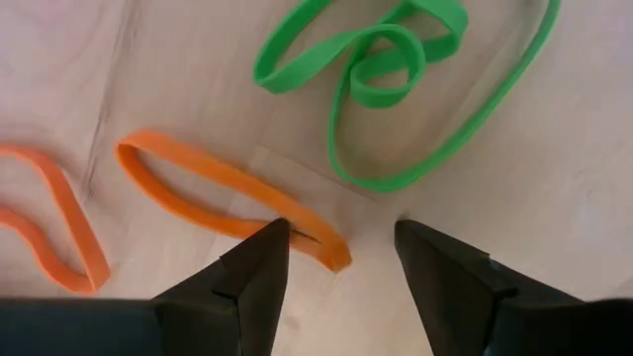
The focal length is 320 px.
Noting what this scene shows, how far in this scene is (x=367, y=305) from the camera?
11.6 centimetres

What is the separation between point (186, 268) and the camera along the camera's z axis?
0.112 m

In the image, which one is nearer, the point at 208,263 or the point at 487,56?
the point at 487,56

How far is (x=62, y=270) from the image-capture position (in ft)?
0.377

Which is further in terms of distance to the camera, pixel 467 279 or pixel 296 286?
pixel 296 286

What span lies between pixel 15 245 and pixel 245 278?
0.341 ft

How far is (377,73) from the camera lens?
0.275ft

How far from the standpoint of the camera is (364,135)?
90 mm

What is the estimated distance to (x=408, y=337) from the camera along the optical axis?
0.121 m

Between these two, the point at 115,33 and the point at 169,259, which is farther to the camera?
the point at 169,259

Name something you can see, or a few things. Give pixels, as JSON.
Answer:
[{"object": "tangled green rubber band", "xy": [396, 79]}, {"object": "orange rubber band", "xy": [223, 196]}]

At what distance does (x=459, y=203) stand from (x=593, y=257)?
0.166 feet

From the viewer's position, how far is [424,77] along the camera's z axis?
84 millimetres

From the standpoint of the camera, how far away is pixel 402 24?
3.14 inches

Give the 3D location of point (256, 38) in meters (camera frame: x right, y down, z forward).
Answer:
(-0.016, -0.037, 0.082)

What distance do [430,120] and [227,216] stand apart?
0.068m

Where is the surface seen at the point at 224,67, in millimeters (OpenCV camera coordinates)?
(-25, -30, 85)

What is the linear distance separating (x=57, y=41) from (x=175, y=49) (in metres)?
0.032
